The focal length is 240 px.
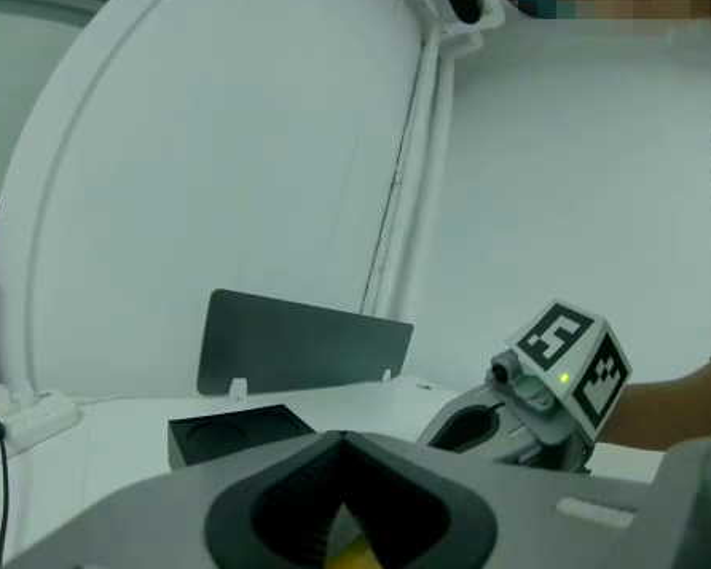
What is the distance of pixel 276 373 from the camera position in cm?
55.9

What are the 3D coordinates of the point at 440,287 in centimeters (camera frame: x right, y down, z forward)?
(39.7, 1.0, 109.7)

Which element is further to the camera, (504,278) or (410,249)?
(410,249)

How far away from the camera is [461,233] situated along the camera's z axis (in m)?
1.094

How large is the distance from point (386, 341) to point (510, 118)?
130.8cm

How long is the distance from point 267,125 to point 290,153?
10.3cm

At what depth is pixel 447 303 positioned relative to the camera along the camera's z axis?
106.7cm

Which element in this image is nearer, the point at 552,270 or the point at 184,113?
the point at 184,113

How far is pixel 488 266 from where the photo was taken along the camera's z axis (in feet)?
3.278

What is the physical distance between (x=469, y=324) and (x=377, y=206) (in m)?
0.633

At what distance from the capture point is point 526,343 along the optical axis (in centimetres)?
17.4

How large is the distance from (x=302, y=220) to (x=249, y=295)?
12.20 inches

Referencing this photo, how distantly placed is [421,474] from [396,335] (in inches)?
34.99

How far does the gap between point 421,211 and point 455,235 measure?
0.194 meters

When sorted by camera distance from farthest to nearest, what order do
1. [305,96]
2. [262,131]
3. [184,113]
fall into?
[305,96] → [262,131] → [184,113]

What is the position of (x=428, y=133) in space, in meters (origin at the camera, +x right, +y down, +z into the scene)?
(0.396, -0.827, 1.200)

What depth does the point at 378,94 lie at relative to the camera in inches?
34.72

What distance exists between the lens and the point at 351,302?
2.939ft

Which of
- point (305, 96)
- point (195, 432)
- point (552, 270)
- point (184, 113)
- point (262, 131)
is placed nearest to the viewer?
point (195, 432)

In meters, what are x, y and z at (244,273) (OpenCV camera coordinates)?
(-0.284, -0.033, 0.585)

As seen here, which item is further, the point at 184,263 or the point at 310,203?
the point at 310,203

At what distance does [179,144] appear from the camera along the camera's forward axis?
16.82 inches

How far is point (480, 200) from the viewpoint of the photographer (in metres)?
1.071
